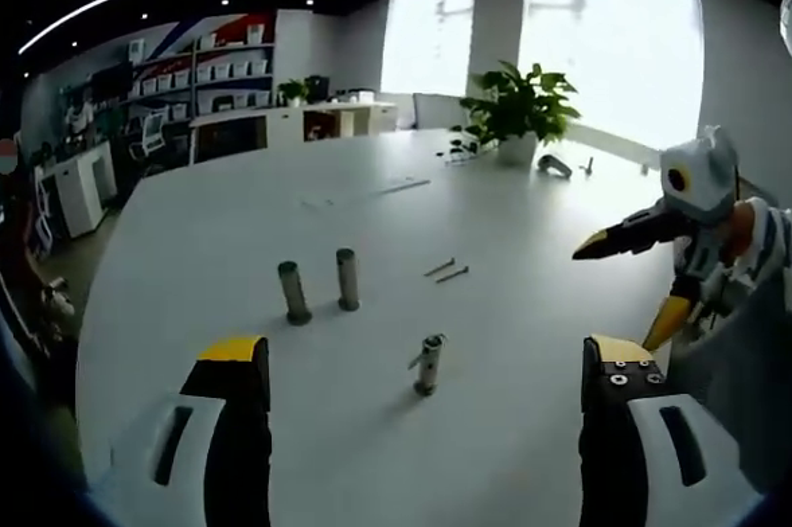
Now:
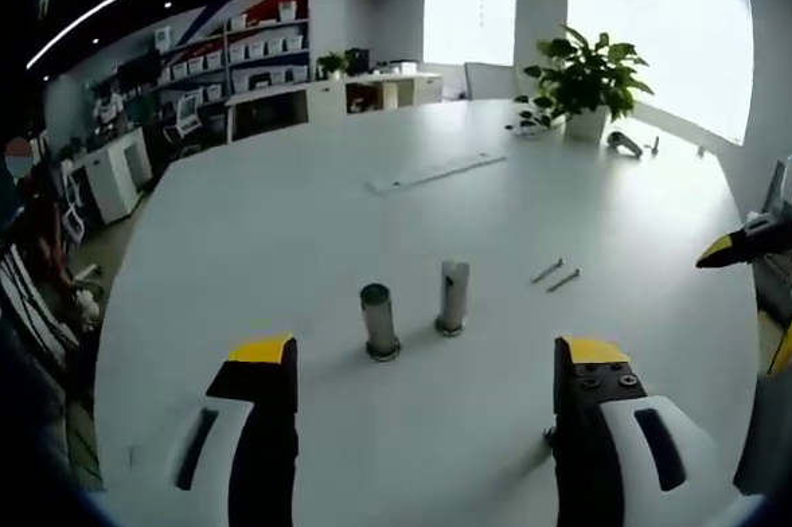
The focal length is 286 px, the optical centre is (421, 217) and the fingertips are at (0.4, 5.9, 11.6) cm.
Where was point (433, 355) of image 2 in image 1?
[335, 323]
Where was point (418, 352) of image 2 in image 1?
[325, 321]
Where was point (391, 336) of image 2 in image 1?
[303, 306]
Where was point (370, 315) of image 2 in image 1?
[286, 288]
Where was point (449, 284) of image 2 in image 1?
[343, 266]
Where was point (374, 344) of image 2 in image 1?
[292, 314]
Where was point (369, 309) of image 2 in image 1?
[284, 282]
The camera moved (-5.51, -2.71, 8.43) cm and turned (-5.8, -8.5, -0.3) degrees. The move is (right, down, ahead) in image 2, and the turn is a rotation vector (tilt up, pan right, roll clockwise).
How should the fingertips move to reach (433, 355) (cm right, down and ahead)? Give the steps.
Match in image 1: (335, 323)
Lens distortion: small
Corrected for the turn = (335, 323) rotated by (5.8, 8.5, 0.3) degrees = (381, 288)
Parallax in y = 288 - 355 = -67 px
Pixels from centre = 288 - 217 = 71 px
Depth = (focal length × move down - pixels from centre × move ahead) / parallax = (286 × (-2.71) - 71 × 8.43) / (-67) = (-775.06 - 598.53) / (-67) = -1373.59 / (-67) = 20.5 cm
Right of the camera ≈ 1.0 cm
Down from the camera ≈ 10.8 cm
Offset = (right, down, depth) - fingertips = (1.0, 10.8, 20.5) - (0.4, 5.9, 11.6) = (0.6, 4.9, 8.9) cm
Between the fingers? no
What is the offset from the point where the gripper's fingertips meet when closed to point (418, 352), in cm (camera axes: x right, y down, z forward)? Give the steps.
Match in image 1: (325, 321)
Lens distortion: small
Corrected for the turn = (325, 321) rotated by (5.8, 8.5, 0.3) degrees = (372, 286)
Parallax in y = 286 - 352 = -66 px
Pixels from centre = 286 - 217 = 69 px
Depth = (focal length × move down - pixels from centre × move ahead) / parallax = (286 × (-2.71) - 69 × 8.43) / (-66) = (-775.06 - 581.67) / (-66) = -1356.73 / (-66) = 20.6 cm
Right of the camera ≈ -0.2 cm
Down from the camera ≈ 10.6 cm
Offset = (right, down, depth) - fingertips = (-0.2, 10.6, 20.6) - (0.4, 5.9, 11.6) = (-0.6, 4.7, 9.0) cm
Between the fingers? no
